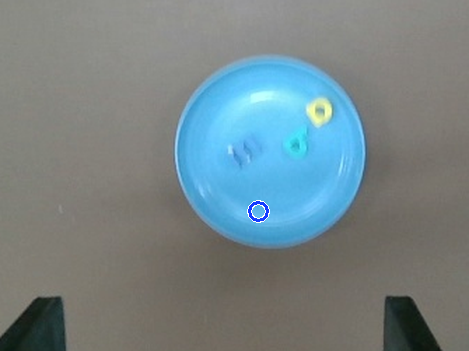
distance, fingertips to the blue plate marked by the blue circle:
42.1 cm
